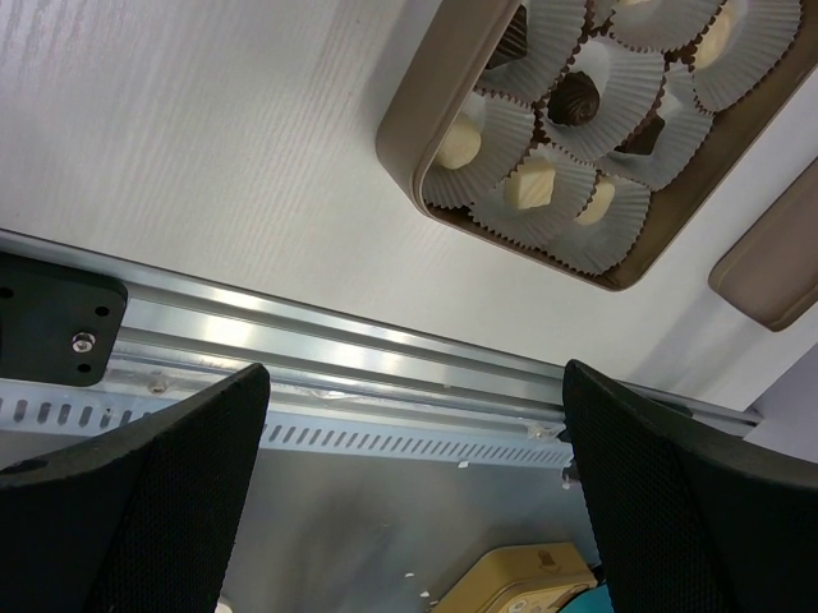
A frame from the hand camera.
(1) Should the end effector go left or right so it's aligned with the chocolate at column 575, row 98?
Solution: right
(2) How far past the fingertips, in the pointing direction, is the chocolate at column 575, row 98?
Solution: 18.5 centimetres
